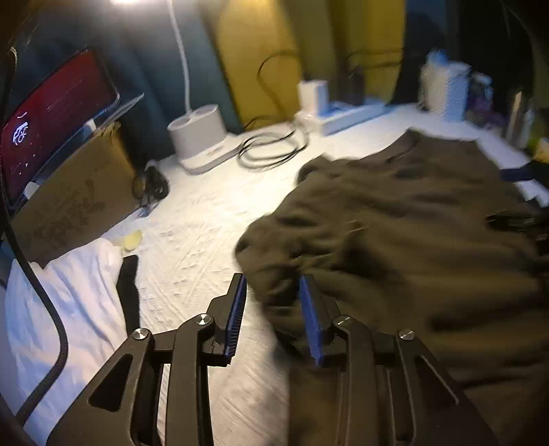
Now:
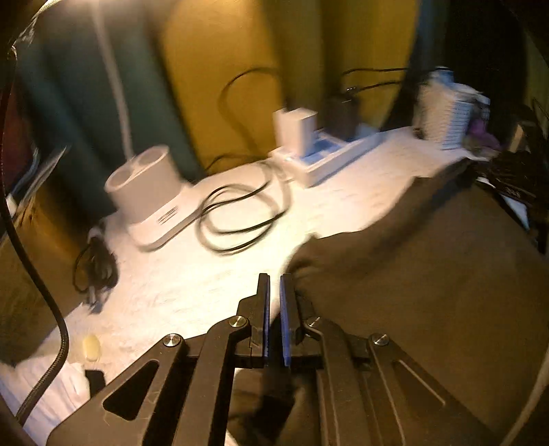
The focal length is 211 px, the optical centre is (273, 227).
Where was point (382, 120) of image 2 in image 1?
[390, 96]
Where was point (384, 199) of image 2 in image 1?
[383, 144]
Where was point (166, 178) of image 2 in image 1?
[215, 127]
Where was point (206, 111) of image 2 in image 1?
[247, 80]
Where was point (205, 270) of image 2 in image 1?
[241, 180]
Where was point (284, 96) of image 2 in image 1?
[304, 73]
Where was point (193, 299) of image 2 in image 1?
[229, 196]
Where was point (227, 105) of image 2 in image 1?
[262, 77]
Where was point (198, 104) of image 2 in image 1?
[241, 75]
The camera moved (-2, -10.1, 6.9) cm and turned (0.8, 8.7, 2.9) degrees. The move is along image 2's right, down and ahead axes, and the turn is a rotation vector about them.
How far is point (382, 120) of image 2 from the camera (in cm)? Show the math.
Same point in image 1: (390, 96)
Lens distortion: too large to triangulate
Depth ≈ 32.5 cm
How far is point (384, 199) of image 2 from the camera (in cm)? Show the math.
Same point in image 1: (383, 144)
Lens distortion: too large to triangulate
Depth ≈ 24.6 cm
